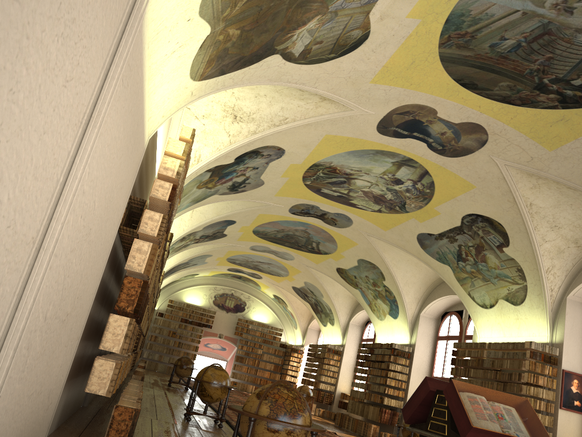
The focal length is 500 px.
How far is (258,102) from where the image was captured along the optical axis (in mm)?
10762

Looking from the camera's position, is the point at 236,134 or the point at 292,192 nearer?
the point at 236,134

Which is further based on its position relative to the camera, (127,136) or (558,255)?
(558,255)

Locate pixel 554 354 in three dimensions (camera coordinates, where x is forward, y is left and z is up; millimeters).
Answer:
(13242, -6922, -3312)

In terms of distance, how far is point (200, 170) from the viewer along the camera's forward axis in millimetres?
11990

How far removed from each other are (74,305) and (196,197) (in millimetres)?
9385

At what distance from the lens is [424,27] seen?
26.6 feet

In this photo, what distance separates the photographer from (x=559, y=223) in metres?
12.7

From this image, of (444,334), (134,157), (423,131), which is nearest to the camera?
(134,157)

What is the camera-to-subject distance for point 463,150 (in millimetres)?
11899

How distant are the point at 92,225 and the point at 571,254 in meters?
12.6

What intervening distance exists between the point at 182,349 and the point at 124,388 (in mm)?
19285

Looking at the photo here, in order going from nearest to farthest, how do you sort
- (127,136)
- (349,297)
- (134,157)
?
1. (127,136)
2. (134,157)
3. (349,297)

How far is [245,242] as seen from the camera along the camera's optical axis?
24.9 metres

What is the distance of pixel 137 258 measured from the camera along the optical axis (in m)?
7.21

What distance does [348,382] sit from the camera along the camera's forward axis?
2771 cm

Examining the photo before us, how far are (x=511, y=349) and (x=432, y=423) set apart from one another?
7939mm

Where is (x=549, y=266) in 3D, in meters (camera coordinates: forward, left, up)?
(13.51, -6.94, -1.02)

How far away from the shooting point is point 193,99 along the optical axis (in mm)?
7646

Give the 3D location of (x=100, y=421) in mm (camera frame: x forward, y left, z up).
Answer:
(9048, 3424, -3457)

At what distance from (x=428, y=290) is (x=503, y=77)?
12.8 m

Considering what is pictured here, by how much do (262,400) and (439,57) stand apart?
21.5 ft

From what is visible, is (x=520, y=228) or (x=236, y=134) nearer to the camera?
(x=236, y=134)
